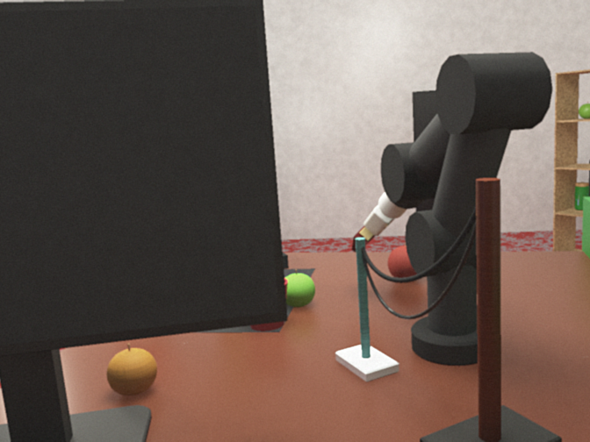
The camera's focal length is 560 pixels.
- What's the distance from my viewpoint to the spot at <3, 33> in metres?
- Approx. 0.541 metres.
- I'd like the distance from the camera to the spot at <80, 147>. (Unit: metres)
- Approx. 0.566 metres.
- Tell me if the spot at <528, 274> is nearer to the camera than 2.1 metres. Answer yes or no.
- Yes.
- So how far away from us is the spot at <150, 245> in this picture in metres?
- Approx. 0.591 metres.
